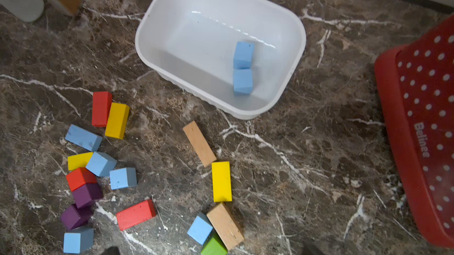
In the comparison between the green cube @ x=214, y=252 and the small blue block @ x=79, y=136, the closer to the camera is the green cube.
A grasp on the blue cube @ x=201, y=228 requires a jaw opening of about 3.0 cm.
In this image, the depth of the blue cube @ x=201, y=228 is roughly 27.9 cm.
